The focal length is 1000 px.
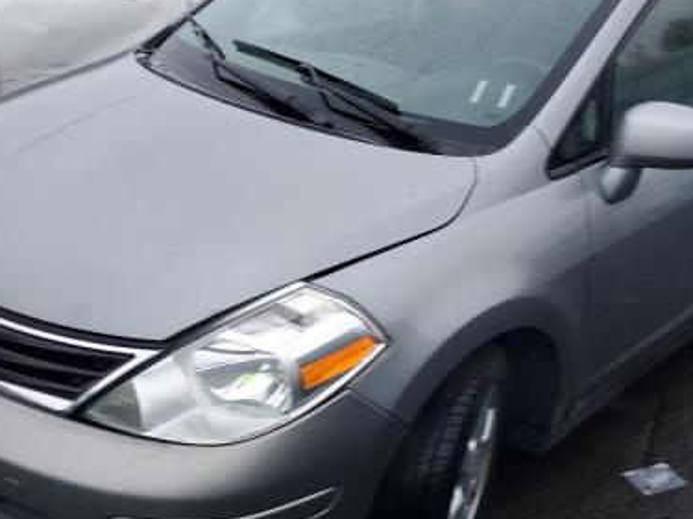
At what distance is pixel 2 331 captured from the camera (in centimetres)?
212

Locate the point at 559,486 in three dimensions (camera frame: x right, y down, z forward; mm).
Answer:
(683, 731, 3180)

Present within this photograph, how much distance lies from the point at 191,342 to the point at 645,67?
5.42 feet

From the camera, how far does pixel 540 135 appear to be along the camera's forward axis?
259 cm

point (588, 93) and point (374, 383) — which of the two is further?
point (588, 93)

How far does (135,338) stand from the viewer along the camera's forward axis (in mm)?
2043

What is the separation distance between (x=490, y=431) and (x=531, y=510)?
58 cm

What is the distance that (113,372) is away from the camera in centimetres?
203

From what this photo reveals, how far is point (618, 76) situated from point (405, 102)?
2.01 feet

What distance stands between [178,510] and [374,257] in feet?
2.23

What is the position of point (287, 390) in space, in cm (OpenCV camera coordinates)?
(-12, 27, 205)

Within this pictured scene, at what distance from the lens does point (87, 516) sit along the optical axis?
1983 millimetres

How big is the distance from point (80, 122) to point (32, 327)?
859 mm

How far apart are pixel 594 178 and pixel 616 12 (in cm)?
50

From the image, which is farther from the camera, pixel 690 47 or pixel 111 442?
pixel 690 47

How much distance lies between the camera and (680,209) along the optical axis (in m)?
3.02

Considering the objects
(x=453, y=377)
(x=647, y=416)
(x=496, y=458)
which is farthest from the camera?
(x=647, y=416)

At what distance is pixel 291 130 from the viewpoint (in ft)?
8.73

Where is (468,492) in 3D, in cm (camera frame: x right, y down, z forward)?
(32, 61, 260)

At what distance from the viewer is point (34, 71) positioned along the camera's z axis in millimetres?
4912

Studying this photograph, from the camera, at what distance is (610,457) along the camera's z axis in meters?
3.35

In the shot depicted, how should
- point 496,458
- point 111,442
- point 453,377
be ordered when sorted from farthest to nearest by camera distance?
point 496,458, point 453,377, point 111,442

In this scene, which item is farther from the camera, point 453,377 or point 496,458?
point 496,458
